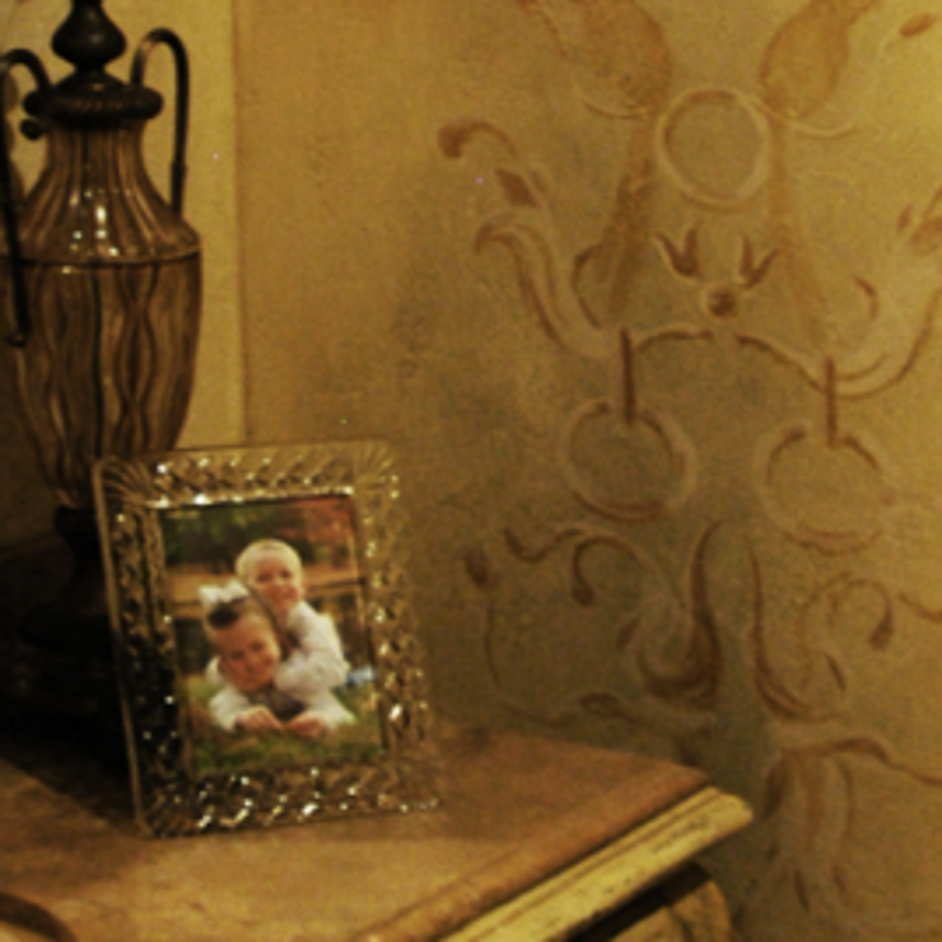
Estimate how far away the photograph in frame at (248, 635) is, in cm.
197.2
